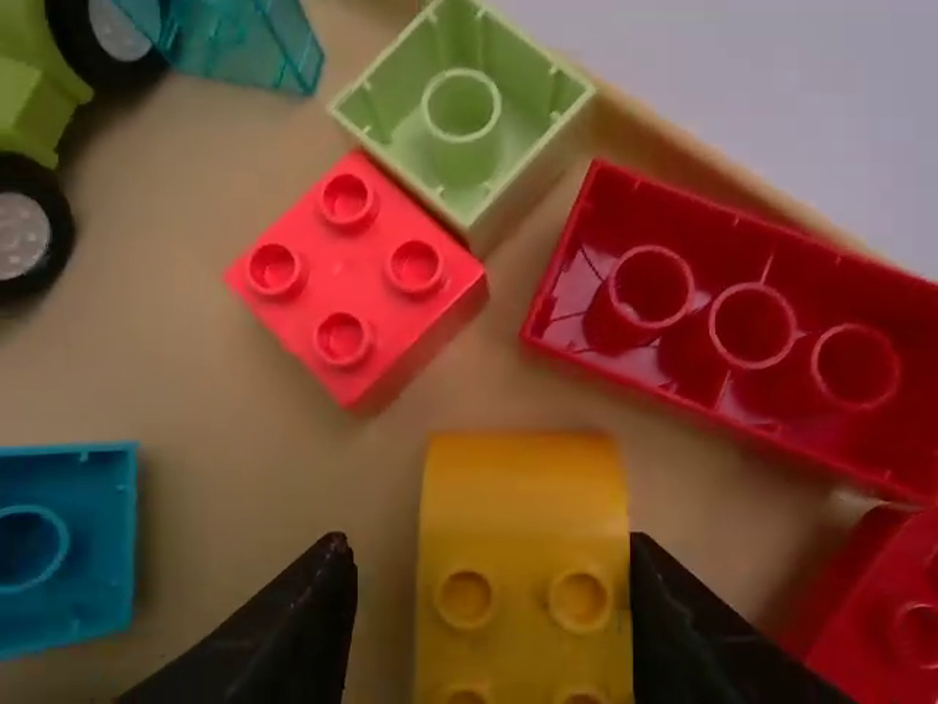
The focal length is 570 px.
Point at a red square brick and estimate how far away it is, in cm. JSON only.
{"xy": [353, 280], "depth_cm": 9.2}
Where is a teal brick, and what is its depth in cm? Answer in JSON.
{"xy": [66, 550], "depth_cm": 9.3}
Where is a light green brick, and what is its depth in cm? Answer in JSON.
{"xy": [462, 119], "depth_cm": 10.2}
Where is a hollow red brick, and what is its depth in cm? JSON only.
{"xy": [733, 324], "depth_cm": 9.4}
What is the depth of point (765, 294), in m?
0.09
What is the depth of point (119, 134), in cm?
12.2
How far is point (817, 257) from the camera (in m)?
0.09
